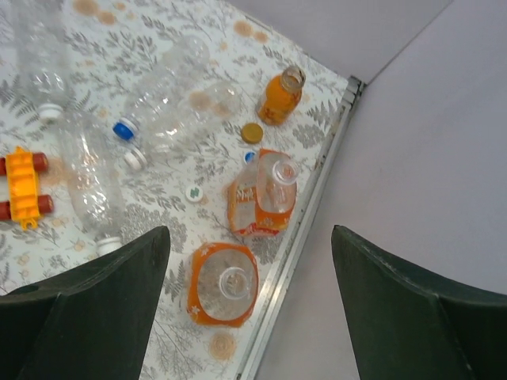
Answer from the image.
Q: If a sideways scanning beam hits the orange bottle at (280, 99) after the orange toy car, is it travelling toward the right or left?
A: right
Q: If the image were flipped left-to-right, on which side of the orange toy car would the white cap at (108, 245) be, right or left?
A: left
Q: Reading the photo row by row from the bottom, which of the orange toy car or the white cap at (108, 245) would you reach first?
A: the white cap
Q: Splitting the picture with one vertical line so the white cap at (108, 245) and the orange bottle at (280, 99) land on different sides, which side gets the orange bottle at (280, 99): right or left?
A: right
